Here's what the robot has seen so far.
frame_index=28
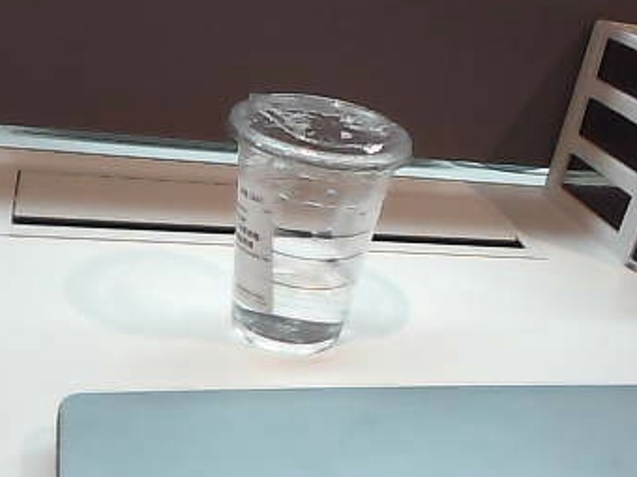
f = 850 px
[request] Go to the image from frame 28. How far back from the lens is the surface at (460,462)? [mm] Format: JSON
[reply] {"value_mm": 366}
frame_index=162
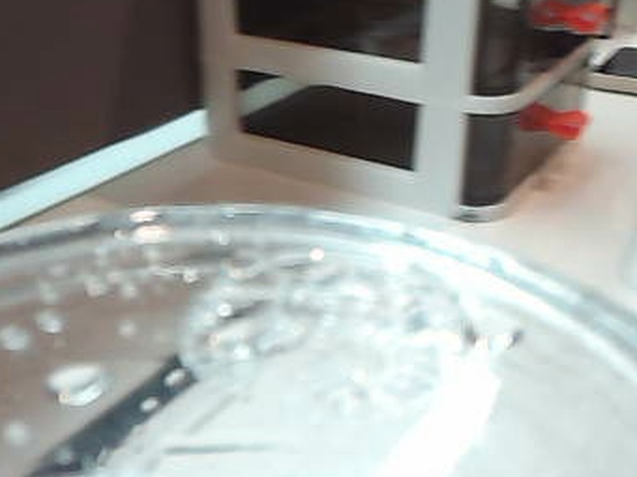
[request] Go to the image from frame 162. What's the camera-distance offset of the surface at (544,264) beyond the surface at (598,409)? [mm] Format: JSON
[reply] {"value_mm": 84}
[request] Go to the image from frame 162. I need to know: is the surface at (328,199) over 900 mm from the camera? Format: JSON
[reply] {"value": false}
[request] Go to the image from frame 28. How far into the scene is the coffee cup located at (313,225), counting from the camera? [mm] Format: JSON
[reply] {"value_mm": 421}
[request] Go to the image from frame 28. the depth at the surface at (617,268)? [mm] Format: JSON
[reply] {"value_mm": 649}
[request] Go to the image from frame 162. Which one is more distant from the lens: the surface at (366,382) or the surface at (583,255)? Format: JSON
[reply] {"value": "surface at (583,255)"}
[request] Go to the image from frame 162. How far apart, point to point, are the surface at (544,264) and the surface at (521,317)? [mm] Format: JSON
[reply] {"value_mm": 46}
